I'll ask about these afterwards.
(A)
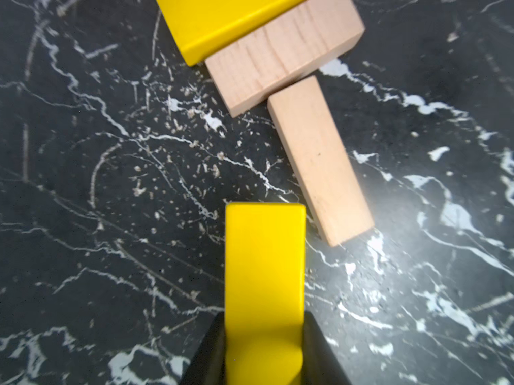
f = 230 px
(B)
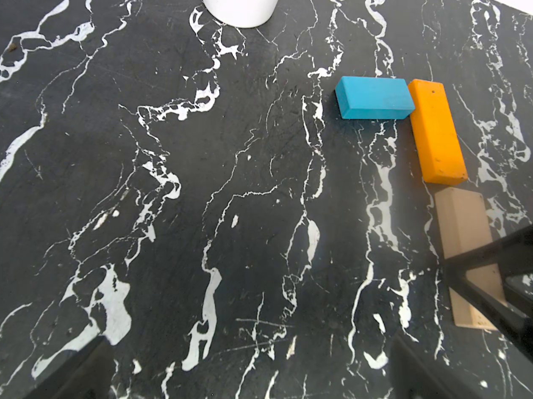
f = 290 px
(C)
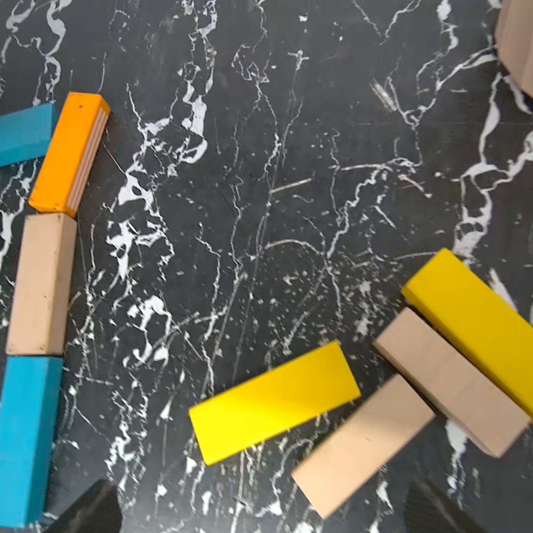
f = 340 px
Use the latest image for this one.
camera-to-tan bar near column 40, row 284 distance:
219 millimeters
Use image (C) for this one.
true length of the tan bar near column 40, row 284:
89 millimeters
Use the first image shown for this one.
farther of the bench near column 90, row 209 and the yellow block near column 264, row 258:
the bench
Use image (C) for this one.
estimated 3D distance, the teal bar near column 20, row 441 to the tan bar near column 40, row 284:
90 millimeters
